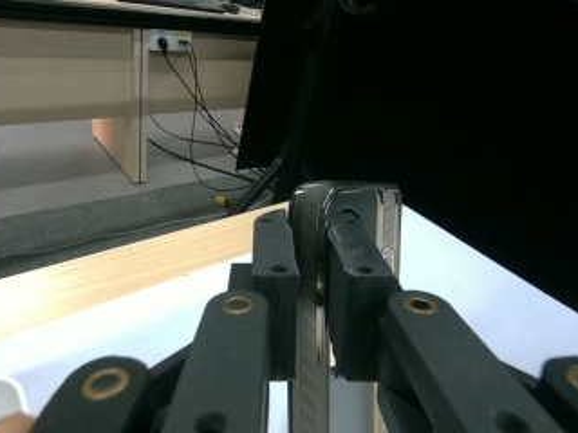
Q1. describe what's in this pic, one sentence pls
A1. A black two-finger gripper is closed around the edge of a shiny, see-through-looking case over a white surface with a wood-toned edge, with a desk and loose cables in the background.

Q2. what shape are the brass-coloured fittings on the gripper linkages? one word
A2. Round

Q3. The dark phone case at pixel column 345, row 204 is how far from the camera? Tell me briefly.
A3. The dark phone case at pixel column 345, row 204 sits about 11.1 cm away.

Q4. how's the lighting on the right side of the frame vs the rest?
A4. The upper right is almost completely black, while the rest is lit well enough to see.

